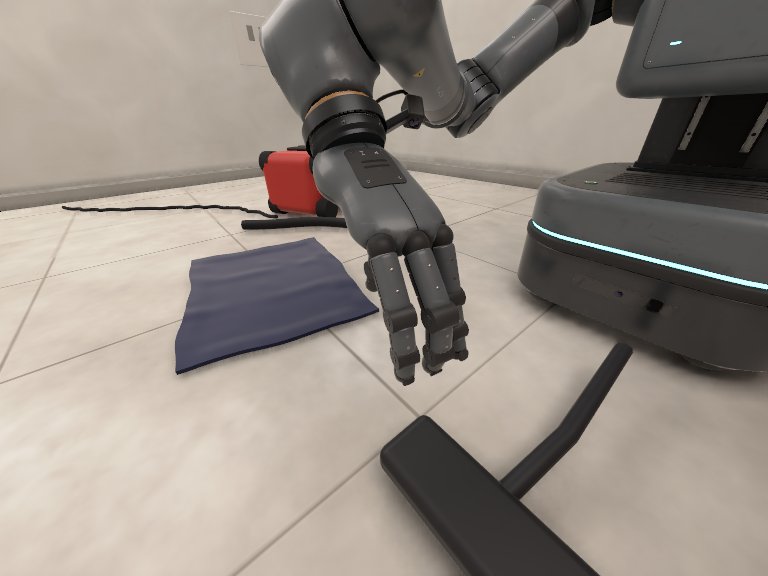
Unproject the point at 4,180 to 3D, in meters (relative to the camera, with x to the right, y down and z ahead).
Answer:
(-2.021, -0.573, 1.489)

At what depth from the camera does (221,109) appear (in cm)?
194.7

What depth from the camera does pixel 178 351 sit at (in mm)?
508

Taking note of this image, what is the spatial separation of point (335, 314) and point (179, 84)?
2.15 metres

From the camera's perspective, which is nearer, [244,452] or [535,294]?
[244,452]

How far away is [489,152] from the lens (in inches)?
70.89

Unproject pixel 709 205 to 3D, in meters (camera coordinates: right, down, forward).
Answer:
(0.443, -0.112, 0.381)

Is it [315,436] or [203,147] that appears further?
[203,147]

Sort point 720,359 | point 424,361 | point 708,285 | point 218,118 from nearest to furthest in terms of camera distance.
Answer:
point 424,361, point 708,285, point 720,359, point 218,118

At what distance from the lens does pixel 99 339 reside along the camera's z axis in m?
0.56

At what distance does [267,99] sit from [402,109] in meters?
2.37

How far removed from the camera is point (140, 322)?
60.5cm

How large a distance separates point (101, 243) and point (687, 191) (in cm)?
162.4

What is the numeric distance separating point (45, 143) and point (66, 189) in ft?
0.81

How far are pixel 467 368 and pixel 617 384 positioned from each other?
22.6 cm

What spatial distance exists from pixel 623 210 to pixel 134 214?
183.3 centimetres

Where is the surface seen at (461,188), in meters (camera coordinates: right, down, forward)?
(0.454, -0.583, 1.638)

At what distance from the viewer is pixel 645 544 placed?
0.27m

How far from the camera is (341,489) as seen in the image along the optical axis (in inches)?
12.64

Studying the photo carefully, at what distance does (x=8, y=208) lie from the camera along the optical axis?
1.48 meters

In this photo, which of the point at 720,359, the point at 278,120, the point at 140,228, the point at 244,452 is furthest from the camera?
the point at 278,120

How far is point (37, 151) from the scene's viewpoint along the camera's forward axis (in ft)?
4.99

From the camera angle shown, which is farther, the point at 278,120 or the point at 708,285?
the point at 278,120
